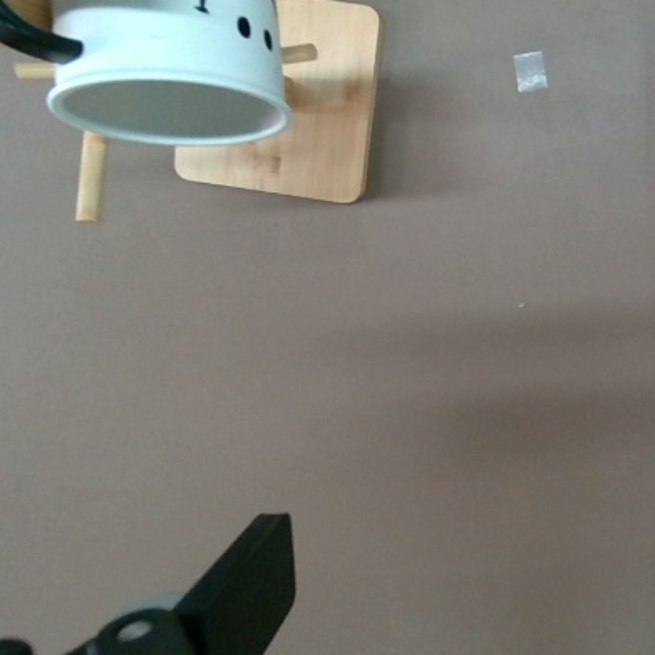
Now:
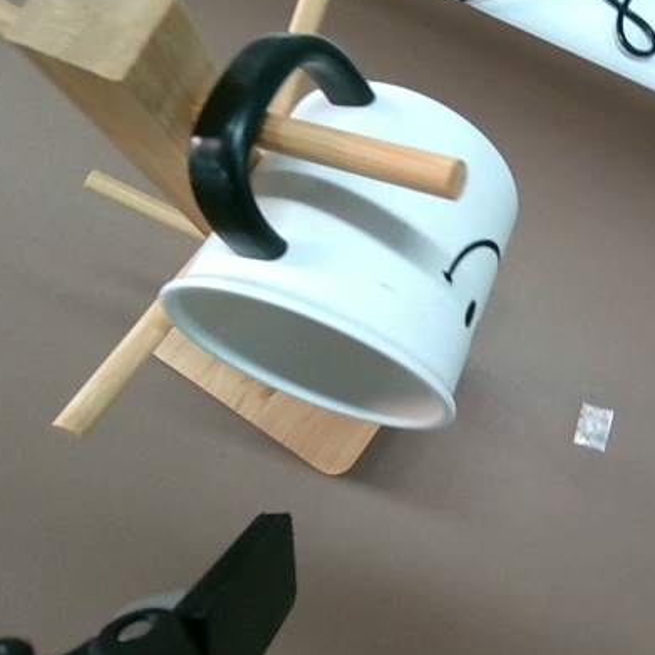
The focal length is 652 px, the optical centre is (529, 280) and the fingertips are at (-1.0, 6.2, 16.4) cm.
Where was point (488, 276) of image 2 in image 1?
out of view
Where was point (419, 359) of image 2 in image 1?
[217, 75]
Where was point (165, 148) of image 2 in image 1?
out of view
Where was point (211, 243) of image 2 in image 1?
[55, 68]
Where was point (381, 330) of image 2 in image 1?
[172, 67]
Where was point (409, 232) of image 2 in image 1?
out of view
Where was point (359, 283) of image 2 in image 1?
[137, 43]
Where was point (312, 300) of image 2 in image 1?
[116, 68]
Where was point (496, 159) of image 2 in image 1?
out of view
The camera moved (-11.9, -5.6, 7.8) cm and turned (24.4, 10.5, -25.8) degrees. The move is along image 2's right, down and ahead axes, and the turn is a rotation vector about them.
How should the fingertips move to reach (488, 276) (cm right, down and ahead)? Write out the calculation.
In image 1: out of view, so can't triangulate
Estimated depth ≈ 21.7 cm
Right of the camera = (x − centre x) × depth / focal length = (488 − 529) × 21.7 / 652 = -1.4 cm
Down from the camera = (y − centre y) × depth / focal length = (276 − 280) × 21.7 / 652 = -0.1 cm
From the fingertips = (right, down, depth) − fingertips = (-1.4, -0.1, 21.7) − (-1.0, 6.2, 16.4) = (-0.4, -6.3, 5.3) cm
Would the fingertips close on that exact spot? no
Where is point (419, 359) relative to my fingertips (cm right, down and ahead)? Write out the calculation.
In image 1: (217, 75)
Lens distortion: small
Without the rotation = (217, 75) rotated by (-24.4, -10.5, 25.8) degrees = (158, 203)
Parallax in x = 158 − 419 = -261 px
Pixels from centre = 158 − 529 = -371 px
Depth = (focal length × move right − pixels from centre × move ahead) / parallax = (652 × (-11.9) − (-371) × 7.8) / (-261) = (-7758.8 − (-2893.8)) / (-261) = -4865 / (-261) = 18.6 cm
Right of the camera = (x − centre x) × depth / focal length = (419 − 529) × 18.6 / 652 = -3.1 cm
Down from the camera = (y − centre y) × depth / focal length = (359 − 280) × 18.6 / 652 = 2.3 cm
From the fingertips = (right, down, depth) − fingertips = (-3.1, 2.3, 18.6) − (-1.0, 6.2, 16.4) = (-2.1, -3.9, 2.2) cm
Would the fingertips close on that exact spot? no
